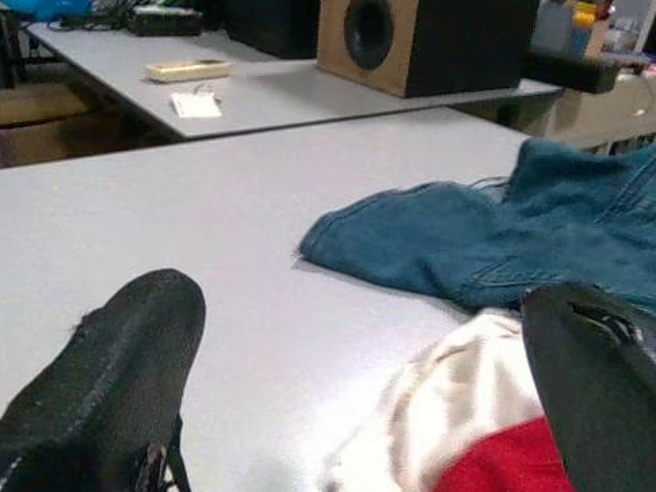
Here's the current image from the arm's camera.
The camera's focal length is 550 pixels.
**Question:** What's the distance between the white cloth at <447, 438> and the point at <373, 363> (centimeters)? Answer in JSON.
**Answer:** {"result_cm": 8.5}

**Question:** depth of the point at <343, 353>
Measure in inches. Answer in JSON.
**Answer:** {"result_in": 11.5}

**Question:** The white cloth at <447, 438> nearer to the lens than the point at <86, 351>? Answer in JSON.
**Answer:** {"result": false}

